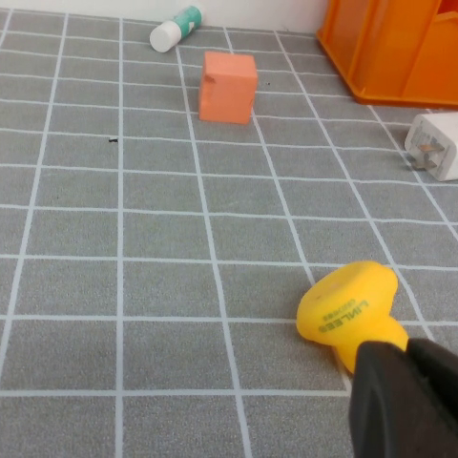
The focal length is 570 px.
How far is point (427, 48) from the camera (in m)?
0.43
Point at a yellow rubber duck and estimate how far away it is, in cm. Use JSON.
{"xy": [350, 310], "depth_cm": 23.1}
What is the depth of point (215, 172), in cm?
36.6
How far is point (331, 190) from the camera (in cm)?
36.4
